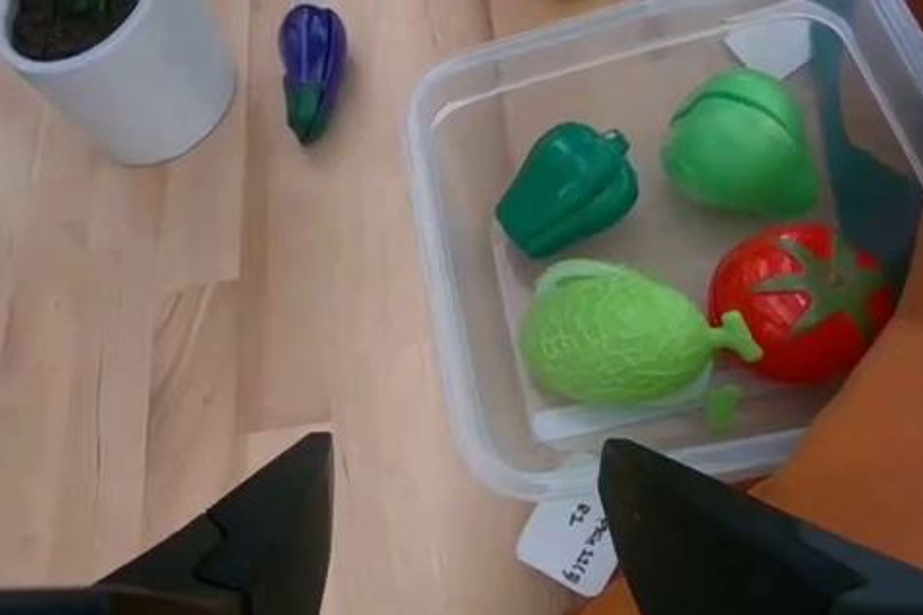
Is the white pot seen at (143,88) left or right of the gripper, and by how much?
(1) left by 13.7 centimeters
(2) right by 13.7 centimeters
(1) left by 13.7 centimeters
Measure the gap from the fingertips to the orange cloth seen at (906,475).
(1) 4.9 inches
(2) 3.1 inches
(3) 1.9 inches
(1) 4.9 inches
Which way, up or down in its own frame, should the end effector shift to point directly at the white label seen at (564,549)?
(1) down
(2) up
(1) down
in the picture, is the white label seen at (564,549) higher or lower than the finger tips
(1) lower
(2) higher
(1) lower
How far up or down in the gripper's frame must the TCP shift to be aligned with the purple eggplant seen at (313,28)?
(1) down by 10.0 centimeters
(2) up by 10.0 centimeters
(2) up by 10.0 centimeters
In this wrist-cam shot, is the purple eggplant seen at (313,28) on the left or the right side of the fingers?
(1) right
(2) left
(2) left
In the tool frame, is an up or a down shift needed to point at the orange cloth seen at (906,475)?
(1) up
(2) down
(2) down
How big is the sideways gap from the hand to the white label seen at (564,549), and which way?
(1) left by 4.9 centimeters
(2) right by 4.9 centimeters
(2) right by 4.9 centimeters
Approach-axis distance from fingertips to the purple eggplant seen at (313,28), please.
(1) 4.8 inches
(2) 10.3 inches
(2) 10.3 inches
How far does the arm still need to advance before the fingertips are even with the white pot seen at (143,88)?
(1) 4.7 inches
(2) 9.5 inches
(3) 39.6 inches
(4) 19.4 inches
(2) 9.5 inches
